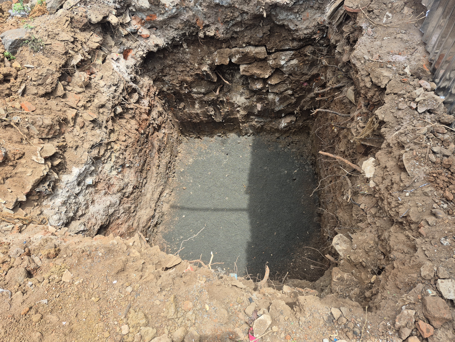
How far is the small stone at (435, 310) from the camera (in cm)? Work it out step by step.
Endpoints: (424, 296), (442, 324)
Physical span ≈ 13.6 cm
Span in the image = √((442 − 424)² + (324 − 296)²) = 33 px
Focal length ≈ 300 px
Depth = focal length × physical span / span in the image = 300 × 13.6 / 33 = 123.6 cm
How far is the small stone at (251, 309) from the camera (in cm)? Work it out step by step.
Endpoints: (254, 302), (247, 315)
Physical span ≈ 6.4 cm
Span in the image = √((254 − 247)² + (315 − 302)²) = 15 px
Depth = focal length × physical span / span in the image = 300 × 6.4 / 15 = 128.0 cm
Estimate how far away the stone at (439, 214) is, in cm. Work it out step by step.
Endpoints: (433, 208), (442, 218)
Physical span ≈ 6.9 cm
Span in the image = √((442 − 433)² + (218 − 208)²) = 13 px
Depth = focal length × physical span / span in the image = 300 × 6.9 / 13 = 159.2 cm
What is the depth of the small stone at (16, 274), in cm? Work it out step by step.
Endpoints: (5, 275), (27, 275)
Physical span ≈ 9.6 cm
Span in the image = 27 − 5 = 22 px
Depth = focal length × physical span / span in the image = 300 × 9.6 / 22 = 130.9 cm
